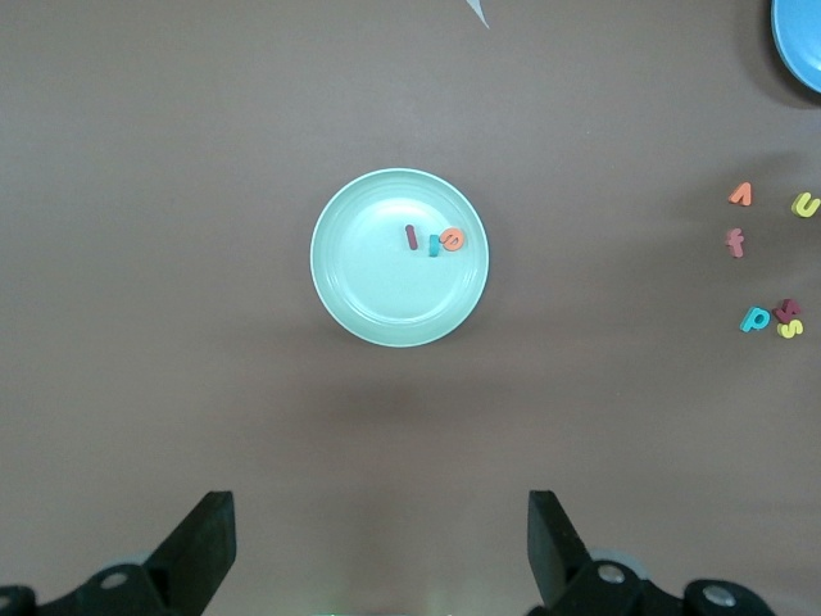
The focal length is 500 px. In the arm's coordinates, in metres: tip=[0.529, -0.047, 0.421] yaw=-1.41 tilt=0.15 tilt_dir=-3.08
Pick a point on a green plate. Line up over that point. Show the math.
Green plate: pixel (398, 295)
Going straight down, the gripper lands at: (410, 283)
Offset right in the picture ≈ -0.013 m
Offset up in the picture ≈ -0.014 m
Picture right, in the arm's axes = (cos(yaw), sin(yaw)) = (cos(-1.41), sin(-1.41)) = (0.160, -0.987)
Picture up, in the arm's axes = (-sin(yaw), cos(yaw)) = (0.987, 0.160)
Move = offset right * picture right + offset up * picture up = -0.013 * (0.160, -0.987) + (-0.014) * (0.987, 0.160) = (-0.016, 0.011) m
Goal = tip + move = (0.529, -0.047) + (-0.016, 0.011) = (0.513, -0.036) m
Length of the move = sqrt((-0.016)^2 + 0.011^2) = 0.019 m
Lined up before the move (within 0.02 m)? 0.019 < 0.02, so yes
